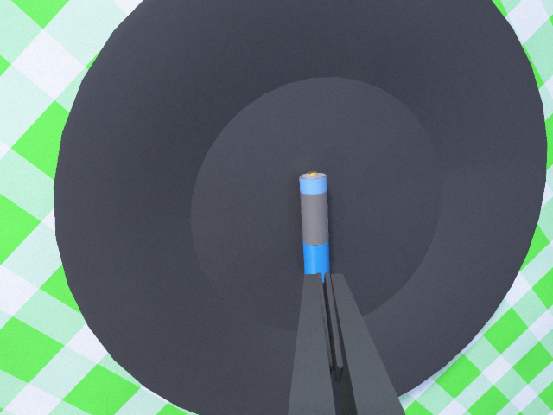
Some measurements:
Let me know the depth of the spot at pixel 60,220. I need it in inches. A rough figure will do. Answer in a sentence.
The estimated depth of the spot at pixel 60,220 from the camera is 4 inches.
Less than 3 inches from the camera: is that where the plate @ 232,156 is? True or false?
false
For this photo, is the spot at pixel 373,262 or the battery @ 314,222 closer to the camera? Answer in a sentence.
Of the spot at pixel 373,262 and the battery @ 314,222, nearest the camera position is the battery @ 314,222.
What distance separates the spot at pixel 460,121 from the camera (inches)? A rough figure will do. Answer in a sentence.
The spot at pixel 460,121 is at a depth of 5 inches.
depth from camera for the spot at pixel 217,297
I need it in inches. A rough figure will do. Answer in a sentence.
The spot at pixel 217,297 is at a depth of 5 inches.
If I drew a straight line from the spot at pixel 60,220 to the battery @ 314,222, how long would it be (inches)? A rough figure will do. Answer in a sentence.
The battery @ 314,222 lies at a distance from the spot at pixel 60,220 of about 3 inches.
I want to know how far the spot at pixel 503,74 is from the plate @ 232,156. I need it in inches. A rough figure will do. Answer in a sentence.
The segment joining the spot at pixel 503,74 and the plate @ 232,156 has a length of 4 inches.
